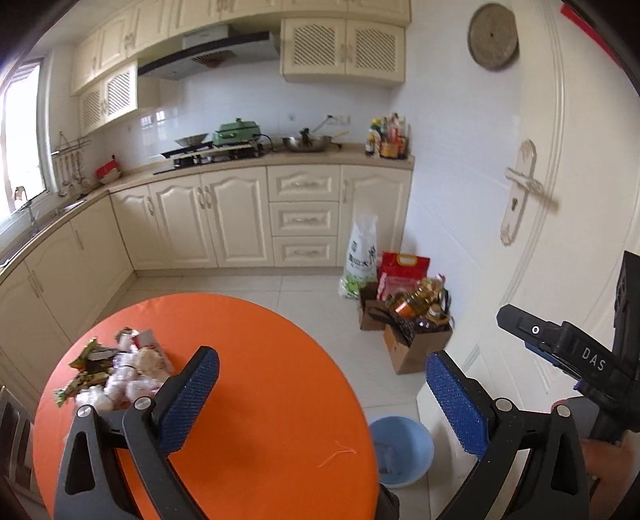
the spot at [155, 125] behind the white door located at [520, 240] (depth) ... 1.1 m
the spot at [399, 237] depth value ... 1.7 m
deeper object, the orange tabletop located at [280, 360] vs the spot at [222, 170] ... the spot at [222, 170]
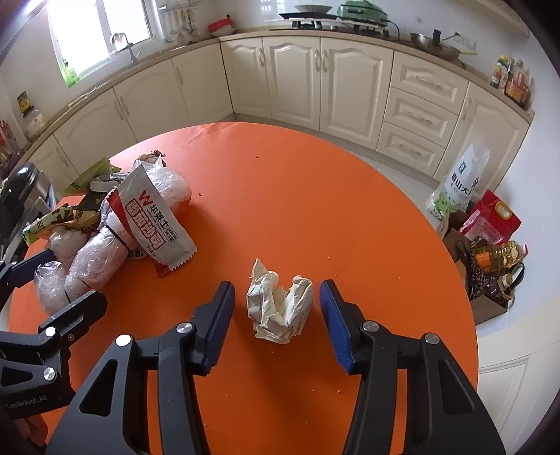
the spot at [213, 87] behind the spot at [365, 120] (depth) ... 0.3 m
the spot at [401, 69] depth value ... 0.7 m
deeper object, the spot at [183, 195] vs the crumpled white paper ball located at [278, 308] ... the spot at [183, 195]
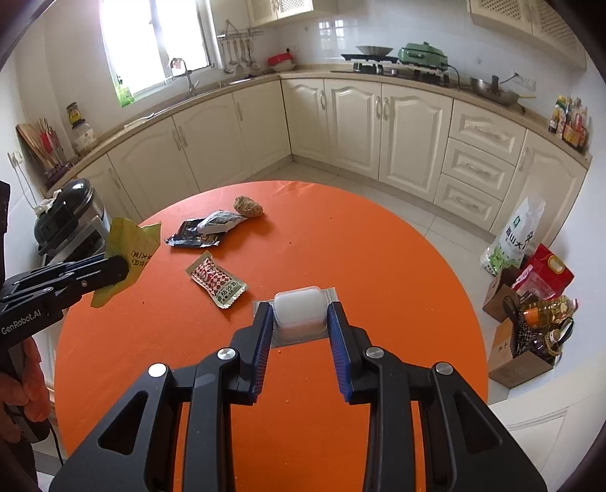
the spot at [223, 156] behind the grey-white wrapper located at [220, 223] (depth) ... 1.2 m
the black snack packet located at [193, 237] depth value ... 0.3 m
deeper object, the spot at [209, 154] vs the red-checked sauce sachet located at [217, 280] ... the spot at [209, 154]
